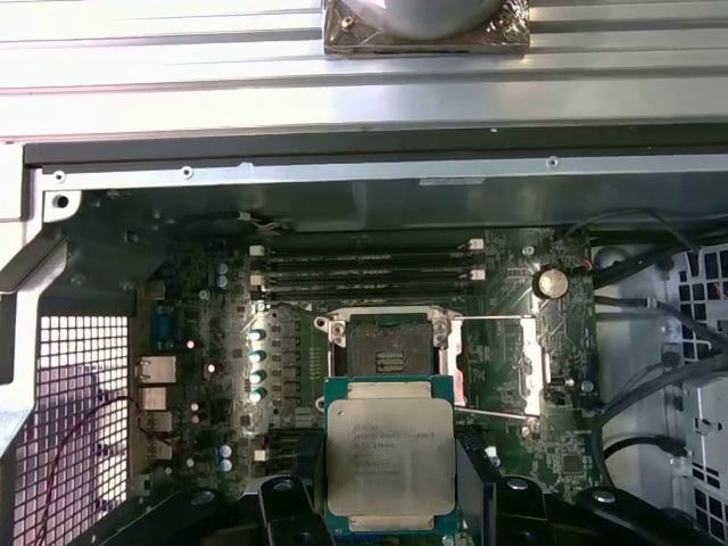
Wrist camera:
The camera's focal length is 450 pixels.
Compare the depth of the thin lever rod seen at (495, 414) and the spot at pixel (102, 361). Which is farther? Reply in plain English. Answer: I think the thin lever rod seen at (495, 414).
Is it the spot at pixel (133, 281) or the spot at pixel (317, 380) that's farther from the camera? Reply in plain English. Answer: Looks like the spot at pixel (317, 380).
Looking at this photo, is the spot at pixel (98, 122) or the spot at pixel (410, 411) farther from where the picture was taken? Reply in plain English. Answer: The spot at pixel (98, 122) is further away.
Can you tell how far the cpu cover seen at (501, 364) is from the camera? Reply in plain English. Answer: Close to 30.9 cm.
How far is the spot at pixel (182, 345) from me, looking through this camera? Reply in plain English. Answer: That's 31.3 cm.
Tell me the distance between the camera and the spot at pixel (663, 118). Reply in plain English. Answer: About 33.7 cm.
